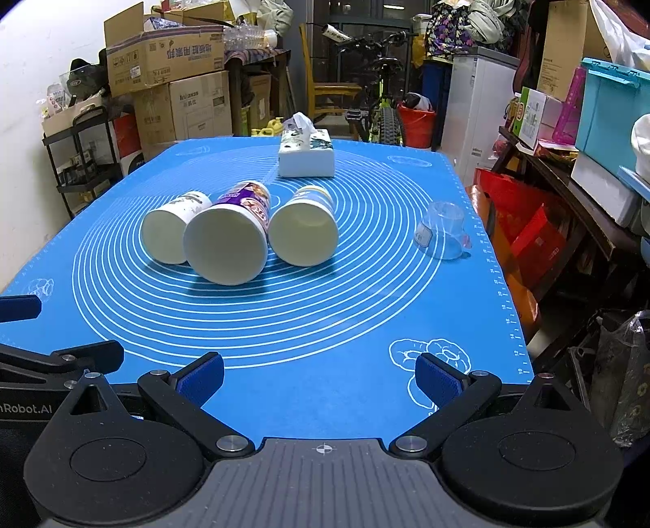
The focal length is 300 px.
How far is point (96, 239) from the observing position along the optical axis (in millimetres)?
352

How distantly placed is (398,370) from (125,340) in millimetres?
238

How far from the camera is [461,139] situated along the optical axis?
1347mm

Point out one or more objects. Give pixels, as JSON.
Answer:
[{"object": "small clear plastic cup", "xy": [443, 236]}]

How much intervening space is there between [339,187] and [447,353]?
0.31m

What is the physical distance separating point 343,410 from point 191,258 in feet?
0.62

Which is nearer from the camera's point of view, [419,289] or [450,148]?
[419,289]

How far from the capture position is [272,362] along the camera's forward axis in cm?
22.6

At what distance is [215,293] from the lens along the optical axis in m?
0.28

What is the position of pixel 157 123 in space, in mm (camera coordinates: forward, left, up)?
(953, 663, 650)

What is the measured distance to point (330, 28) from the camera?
110.1 centimetres

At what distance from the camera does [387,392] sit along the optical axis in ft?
0.68

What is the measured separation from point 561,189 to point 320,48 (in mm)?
2507

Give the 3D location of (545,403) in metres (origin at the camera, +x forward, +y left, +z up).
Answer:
(0.071, -0.069, -0.037)

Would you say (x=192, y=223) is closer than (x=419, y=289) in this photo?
Yes

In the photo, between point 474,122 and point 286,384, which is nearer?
point 286,384

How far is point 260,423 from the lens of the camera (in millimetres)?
189

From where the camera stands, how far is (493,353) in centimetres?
22.9
